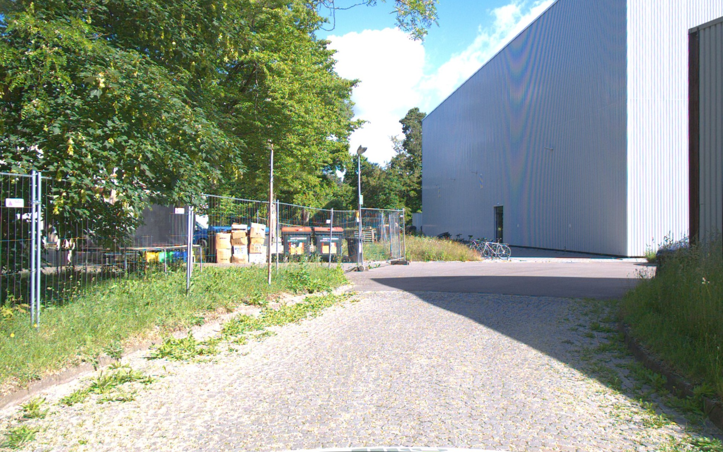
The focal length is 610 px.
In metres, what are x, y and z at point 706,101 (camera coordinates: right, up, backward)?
(7.42, 2.53, -13.32)

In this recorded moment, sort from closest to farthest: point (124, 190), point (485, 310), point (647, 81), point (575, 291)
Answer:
point (124, 190) → point (485, 310) → point (575, 291) → point (647, 81)

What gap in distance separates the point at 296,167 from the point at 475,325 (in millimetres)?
21659

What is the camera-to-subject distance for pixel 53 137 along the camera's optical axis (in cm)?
719

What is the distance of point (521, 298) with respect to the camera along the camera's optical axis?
12.8m

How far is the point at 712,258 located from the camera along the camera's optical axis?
23.3 ft

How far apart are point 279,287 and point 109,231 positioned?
11.5 feet

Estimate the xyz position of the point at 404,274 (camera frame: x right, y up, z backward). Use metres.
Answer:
(1.18, -1.56, -19.25)

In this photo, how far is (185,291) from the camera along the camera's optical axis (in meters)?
10.4

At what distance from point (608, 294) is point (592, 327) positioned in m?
4.89

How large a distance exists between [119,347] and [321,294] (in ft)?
22.4

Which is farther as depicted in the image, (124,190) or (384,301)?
(384,301)

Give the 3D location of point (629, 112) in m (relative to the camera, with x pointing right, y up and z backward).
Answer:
(12.39, 4.94, -28.72)

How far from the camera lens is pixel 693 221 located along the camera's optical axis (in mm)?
13760

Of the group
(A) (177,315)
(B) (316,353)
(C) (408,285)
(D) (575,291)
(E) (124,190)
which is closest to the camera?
(B) (316,353)

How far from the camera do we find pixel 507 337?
8393 millimetres

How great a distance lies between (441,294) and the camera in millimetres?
13471

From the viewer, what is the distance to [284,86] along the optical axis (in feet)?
69.7

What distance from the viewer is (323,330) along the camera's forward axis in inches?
351

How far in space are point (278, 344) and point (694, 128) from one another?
10968 millimetres

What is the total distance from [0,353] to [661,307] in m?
8.56

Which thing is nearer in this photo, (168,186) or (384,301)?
(168,186)

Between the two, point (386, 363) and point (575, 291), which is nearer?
point (386, 363)
